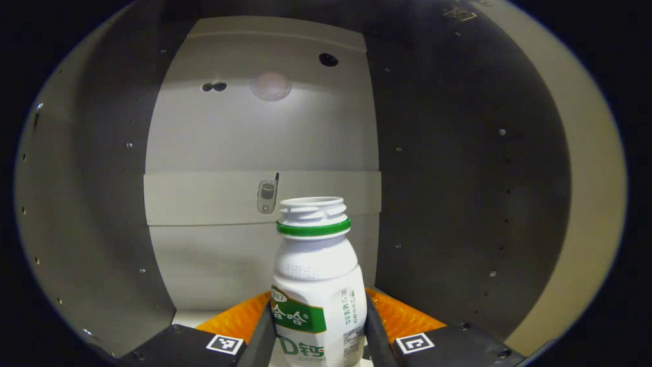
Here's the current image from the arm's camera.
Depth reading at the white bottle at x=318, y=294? 8.5 centimetres.
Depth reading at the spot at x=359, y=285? 9.9 centimetres.
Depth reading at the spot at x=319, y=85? 30.1 centimetres.
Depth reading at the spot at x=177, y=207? 21.6 centimetres.
